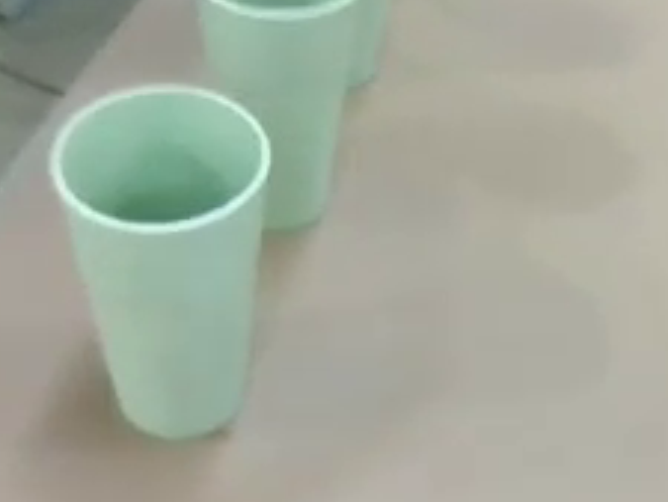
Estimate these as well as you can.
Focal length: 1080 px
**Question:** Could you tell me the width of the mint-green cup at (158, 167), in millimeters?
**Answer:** 76 millimeters

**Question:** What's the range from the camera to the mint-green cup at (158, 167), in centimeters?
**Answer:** 48.1 centimeters

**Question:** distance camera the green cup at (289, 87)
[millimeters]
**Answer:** 535 millimeters

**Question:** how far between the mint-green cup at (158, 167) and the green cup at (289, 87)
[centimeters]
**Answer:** 9.2 centimeters

